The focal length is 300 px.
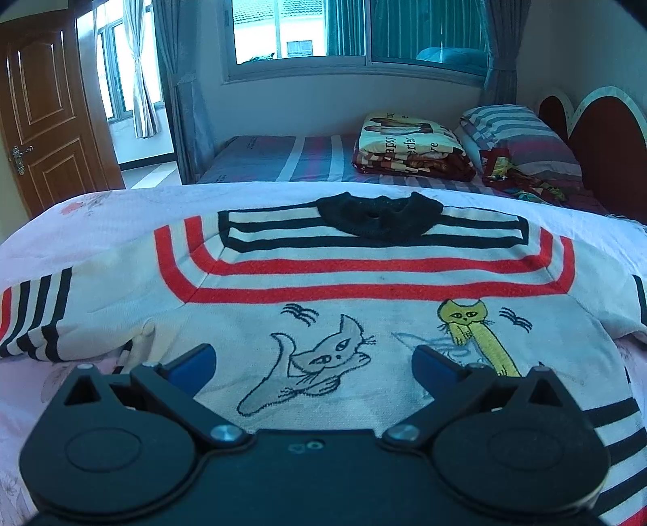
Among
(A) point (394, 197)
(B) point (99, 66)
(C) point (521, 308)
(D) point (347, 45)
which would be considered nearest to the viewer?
(C) point (521, 308)

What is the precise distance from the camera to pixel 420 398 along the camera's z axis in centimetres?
18.1

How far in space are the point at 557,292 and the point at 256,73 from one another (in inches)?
73.64

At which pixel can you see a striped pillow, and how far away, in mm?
(522, 130), 1041 mm

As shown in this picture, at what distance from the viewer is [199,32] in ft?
4.106

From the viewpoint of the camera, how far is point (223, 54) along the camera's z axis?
1408 mm

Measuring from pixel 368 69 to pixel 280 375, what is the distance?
1.814 m

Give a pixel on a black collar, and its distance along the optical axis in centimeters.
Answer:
(378,219), 34.9 centimeters

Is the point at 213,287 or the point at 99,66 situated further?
the point at 99,66

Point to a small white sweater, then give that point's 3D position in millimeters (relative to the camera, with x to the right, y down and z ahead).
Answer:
(324, 283), at (7, 8, 271)

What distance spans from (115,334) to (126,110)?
4133mm

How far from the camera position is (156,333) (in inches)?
8.71

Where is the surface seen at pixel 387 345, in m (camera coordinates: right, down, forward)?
(0.053, 0.053, 0.218)

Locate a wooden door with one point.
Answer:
(45, 113)

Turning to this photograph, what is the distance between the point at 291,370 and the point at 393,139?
1.176 meters

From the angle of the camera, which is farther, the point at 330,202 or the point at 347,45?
the point at 347,45

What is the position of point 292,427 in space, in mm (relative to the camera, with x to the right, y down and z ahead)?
(-15, 95, 170)

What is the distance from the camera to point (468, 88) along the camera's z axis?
1.412m

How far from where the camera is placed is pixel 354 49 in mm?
1495

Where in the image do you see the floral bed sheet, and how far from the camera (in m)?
[101,211], 0.424 m

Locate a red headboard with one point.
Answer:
[599, 134]

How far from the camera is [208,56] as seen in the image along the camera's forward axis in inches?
54.19

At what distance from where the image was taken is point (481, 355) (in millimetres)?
202
